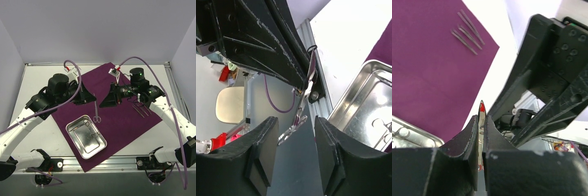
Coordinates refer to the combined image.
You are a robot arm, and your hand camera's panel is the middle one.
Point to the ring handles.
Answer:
(298, 121)

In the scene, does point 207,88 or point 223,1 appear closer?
point 223,1

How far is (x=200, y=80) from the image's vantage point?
8.169 feet

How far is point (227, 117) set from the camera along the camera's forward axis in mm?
1296

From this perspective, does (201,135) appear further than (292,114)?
Yes

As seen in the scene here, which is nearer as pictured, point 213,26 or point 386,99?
point 213,26

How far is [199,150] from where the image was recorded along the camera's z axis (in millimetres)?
945

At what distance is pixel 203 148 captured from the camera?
0.956m

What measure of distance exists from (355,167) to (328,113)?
47.4 cm

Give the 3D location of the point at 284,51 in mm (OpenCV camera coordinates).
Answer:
(-7, -34, 125)

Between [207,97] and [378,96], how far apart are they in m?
2.496

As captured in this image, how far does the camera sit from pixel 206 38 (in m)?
0.147

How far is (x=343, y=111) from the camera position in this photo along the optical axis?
0.464 m

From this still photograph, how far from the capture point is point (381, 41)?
0.430 metres

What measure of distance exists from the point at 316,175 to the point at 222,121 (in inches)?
38.82

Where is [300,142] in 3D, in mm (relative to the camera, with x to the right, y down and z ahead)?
(23, 150, 570)

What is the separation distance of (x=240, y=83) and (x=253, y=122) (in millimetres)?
1546

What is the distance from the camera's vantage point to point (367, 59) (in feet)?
1.470
